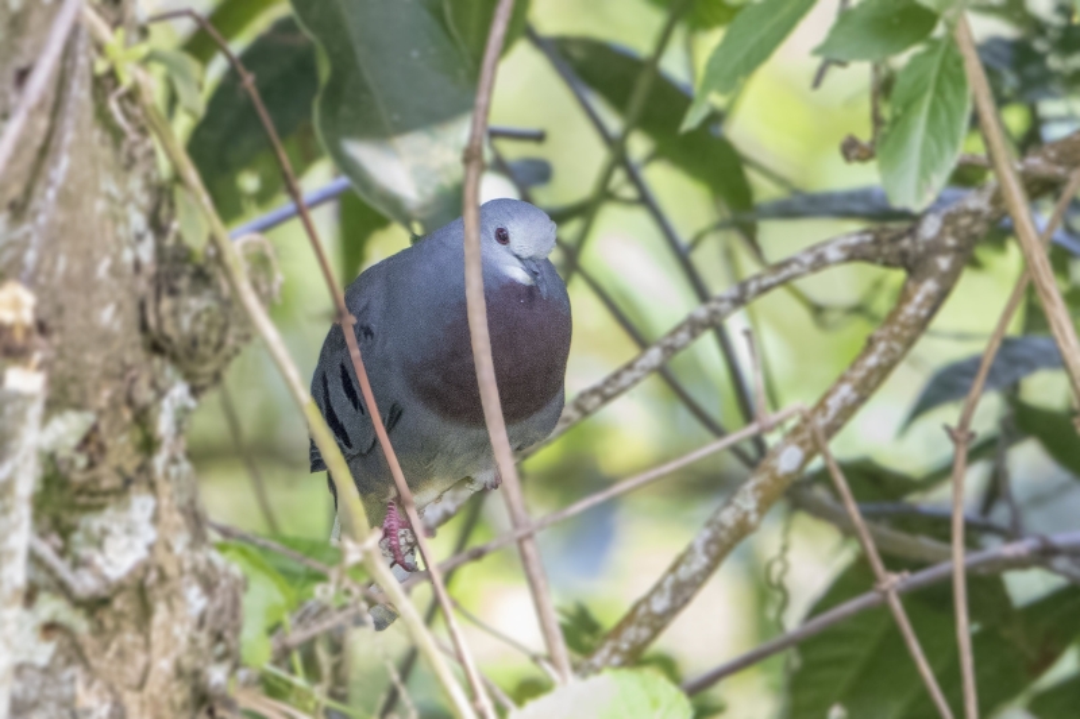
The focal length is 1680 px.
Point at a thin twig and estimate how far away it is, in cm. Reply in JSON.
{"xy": [288, 374], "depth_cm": 51.1}
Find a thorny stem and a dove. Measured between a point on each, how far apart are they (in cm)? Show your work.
Thorny stem: pixel (353, 355), depth ~ 51.1 cm
Dove: pixel (443, 362), depth ~ 61.9 cm
Gap across the image ~ 2.1 cm
Depth gap = 61.9 - 51.1 = 10.8 cm
Distance = sqrt(gap across the image**2 + depth gap**2) = sqrt(2.1**2 + 10.8**2) = 11.0 cm
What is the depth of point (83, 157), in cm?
52.6
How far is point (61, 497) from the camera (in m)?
0.54
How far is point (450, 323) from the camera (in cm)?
61.3
